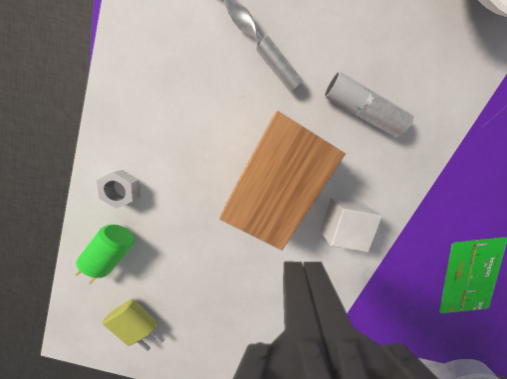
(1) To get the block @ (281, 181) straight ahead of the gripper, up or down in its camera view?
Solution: up
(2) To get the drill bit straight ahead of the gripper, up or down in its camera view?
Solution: up
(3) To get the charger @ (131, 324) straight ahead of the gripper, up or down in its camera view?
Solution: down
